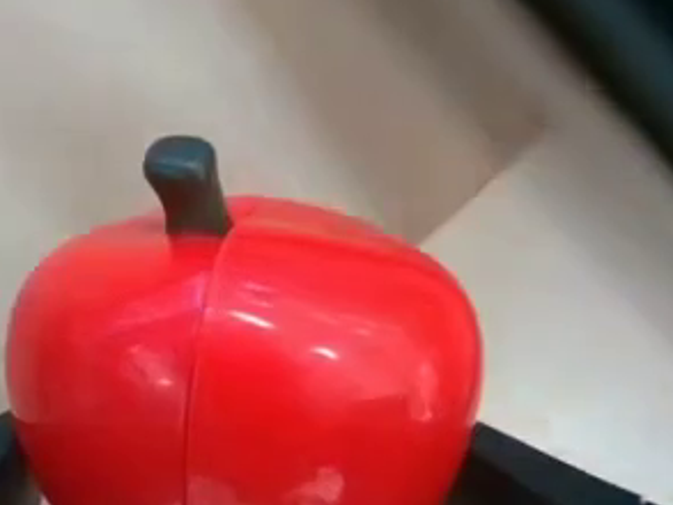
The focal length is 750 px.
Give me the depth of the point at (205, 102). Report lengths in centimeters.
Around 15.4 centimeters.
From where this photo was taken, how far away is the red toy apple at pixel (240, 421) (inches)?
I'd say 3.0 inches.
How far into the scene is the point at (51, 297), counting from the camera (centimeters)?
Roughly 8.3 centimeters from the viewpoint.
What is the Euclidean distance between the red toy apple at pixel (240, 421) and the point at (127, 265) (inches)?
0.9 inches or so.
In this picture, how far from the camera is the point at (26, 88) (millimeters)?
Around 149 millimeters.
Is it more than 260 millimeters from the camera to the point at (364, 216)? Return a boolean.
False
